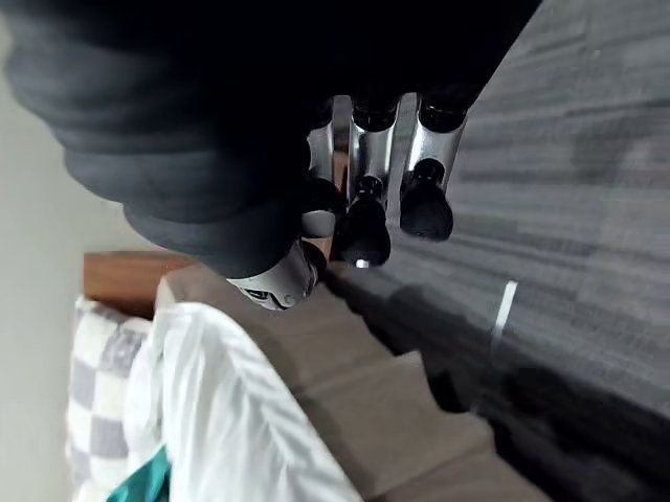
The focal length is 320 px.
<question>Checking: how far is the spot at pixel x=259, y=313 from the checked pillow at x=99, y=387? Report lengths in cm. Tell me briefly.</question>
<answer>Estimated: 60.9 centimeters.</answer>
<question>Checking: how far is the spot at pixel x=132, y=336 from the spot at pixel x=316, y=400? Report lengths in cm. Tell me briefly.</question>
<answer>Estimated: 77.2 centimeters.</answer>
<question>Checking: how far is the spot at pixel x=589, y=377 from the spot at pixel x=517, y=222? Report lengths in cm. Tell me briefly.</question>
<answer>Estimated: 31.5 centimeters.</answer>
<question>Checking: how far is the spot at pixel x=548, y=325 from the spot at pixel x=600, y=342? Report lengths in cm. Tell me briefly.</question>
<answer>Estimated: 8.5 centimeters.</answer>
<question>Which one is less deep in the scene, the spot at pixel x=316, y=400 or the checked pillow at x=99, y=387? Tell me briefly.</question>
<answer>The spot at pixel x=316, y=400, it seems.</answer>
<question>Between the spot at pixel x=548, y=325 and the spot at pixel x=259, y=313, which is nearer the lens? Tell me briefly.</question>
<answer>The spot at pixel x=548, y=325, by the look of it.</answer>
